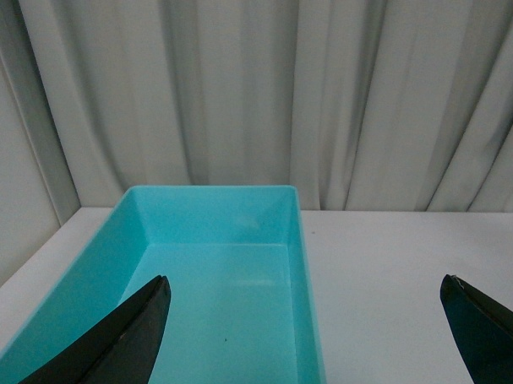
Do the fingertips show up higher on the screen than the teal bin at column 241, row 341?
Yes.
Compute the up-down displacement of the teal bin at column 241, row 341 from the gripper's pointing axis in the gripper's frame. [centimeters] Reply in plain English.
In the wrist view, the vertical jog that puts the tool tip in line with the teal bin is 24.8 centimeters down.
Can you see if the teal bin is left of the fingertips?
yes
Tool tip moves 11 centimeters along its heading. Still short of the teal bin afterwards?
yes
